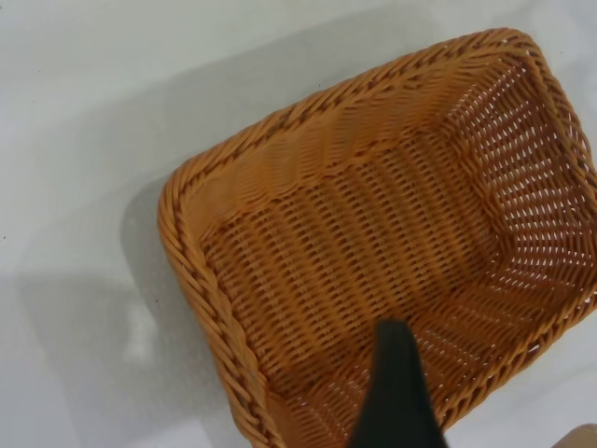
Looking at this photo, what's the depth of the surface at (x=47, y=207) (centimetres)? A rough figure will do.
About 35 centimetres from the camera.
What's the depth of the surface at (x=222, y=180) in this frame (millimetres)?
The depth is 320 millimetres.
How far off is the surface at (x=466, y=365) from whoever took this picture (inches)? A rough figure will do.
It's roughly 14 inches from the lens.
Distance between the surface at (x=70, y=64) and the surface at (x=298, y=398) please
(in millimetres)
258 millimetres
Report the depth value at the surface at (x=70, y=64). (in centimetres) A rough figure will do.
Around 36 centimetres.
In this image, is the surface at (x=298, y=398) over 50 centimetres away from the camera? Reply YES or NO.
NO
